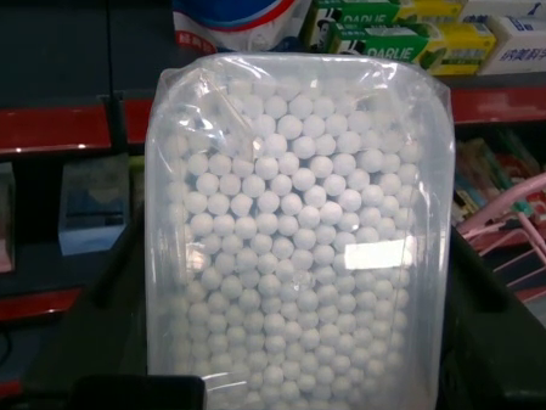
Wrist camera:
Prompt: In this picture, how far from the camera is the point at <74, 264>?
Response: 27.0 inches, roughly.

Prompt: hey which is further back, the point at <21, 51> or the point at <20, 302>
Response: Farther: the point at <20, 302>

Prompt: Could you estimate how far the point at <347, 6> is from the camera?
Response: The depth is 16.9 inches.

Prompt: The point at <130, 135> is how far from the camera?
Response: Its depth is about 14.2 inches.

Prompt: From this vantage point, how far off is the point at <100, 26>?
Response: Roughly 15.9 inches.

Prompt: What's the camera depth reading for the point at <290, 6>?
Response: Estimated at 14.7 inches.

